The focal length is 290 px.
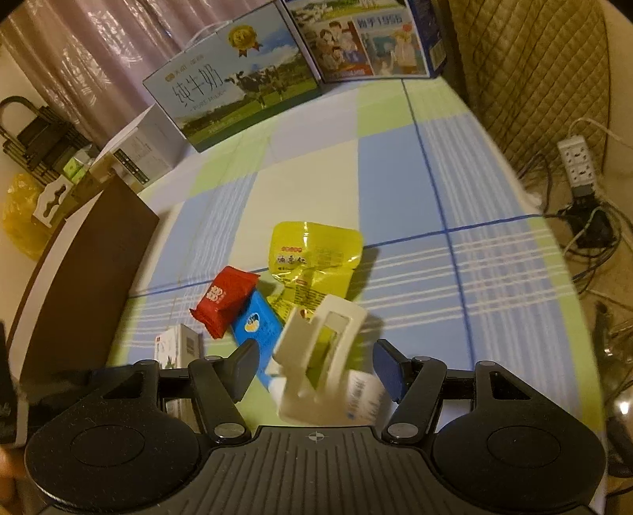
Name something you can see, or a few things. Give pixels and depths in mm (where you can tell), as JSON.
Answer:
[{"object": "white clip", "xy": [321, 349], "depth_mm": 179}, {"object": "power strip", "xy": [574, 159]}, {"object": "small white bottle", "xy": [362, 400], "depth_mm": 160}, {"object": "quilted chair", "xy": [534, 67]}, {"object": "metal kettle", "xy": [617, 345]}]

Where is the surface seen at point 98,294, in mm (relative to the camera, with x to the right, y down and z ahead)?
(-301, 30, 324)

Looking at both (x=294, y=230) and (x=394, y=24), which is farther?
(x=394, y=24)

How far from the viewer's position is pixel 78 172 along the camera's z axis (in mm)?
1096

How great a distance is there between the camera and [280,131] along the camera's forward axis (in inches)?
17.24

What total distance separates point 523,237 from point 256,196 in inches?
11.85

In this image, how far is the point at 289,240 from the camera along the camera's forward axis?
24.2 centimetres

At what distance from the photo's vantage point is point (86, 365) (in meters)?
0.285

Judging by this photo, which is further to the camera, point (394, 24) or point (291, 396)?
point (394, 24)

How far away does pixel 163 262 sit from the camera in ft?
1.233

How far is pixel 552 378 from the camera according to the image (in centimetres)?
13.5

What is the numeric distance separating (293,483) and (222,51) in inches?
21.26

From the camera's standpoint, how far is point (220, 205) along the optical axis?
387 mm

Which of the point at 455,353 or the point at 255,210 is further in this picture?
the point at 255,210

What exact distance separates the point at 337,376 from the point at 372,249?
0.120m

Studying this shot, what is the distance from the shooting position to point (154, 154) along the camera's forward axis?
516 mm

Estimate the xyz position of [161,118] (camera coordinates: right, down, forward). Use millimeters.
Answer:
(-355, -350, 535)

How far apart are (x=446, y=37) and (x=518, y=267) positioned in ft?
1.572
